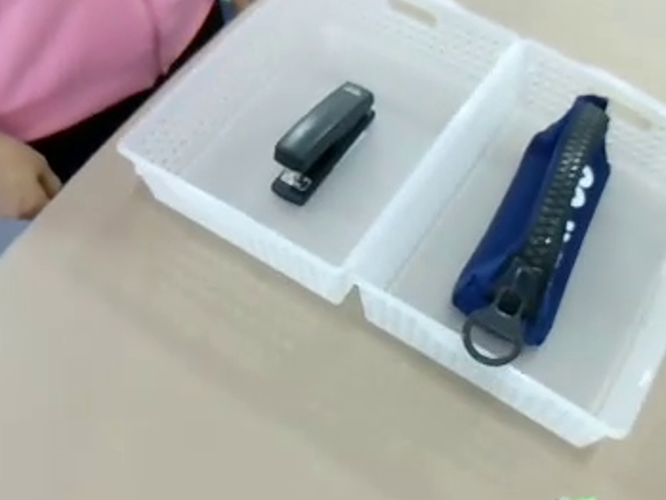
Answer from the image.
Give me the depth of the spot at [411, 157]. 60.8 centimeters
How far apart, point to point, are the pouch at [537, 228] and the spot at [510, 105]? 20.8 centimeters
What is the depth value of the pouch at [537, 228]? 45.2 centimeters
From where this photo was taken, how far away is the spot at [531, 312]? 45.2 centimeters
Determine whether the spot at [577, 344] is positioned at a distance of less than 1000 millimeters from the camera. Yep
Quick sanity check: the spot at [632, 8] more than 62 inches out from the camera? Nope
